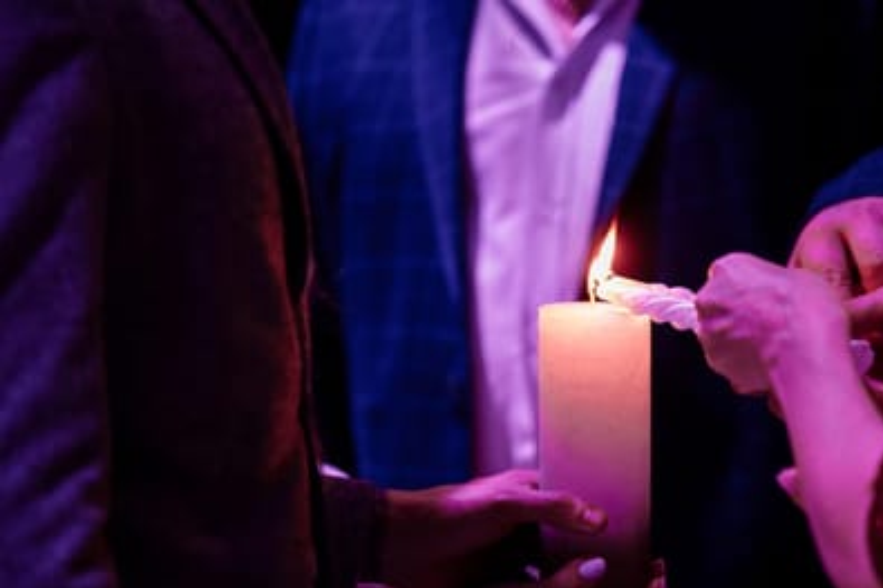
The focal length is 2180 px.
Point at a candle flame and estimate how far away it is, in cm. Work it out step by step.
Pixel: (602, 262)
Edges: (591, 300), (613, 222)
Apparent size = sqrt((613 - 591)^2 + (300 - 222)^2) = 81 px
Physical size: about 4.8 cm
Depth = focal length * physical size / apparent size = 2180 * 4.8 / 81 = 129.2 cm
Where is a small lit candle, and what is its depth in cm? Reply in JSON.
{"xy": [597, 448], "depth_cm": 127.2}
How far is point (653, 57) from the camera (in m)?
1.722
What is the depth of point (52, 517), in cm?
106.4
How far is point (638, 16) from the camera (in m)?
1.734
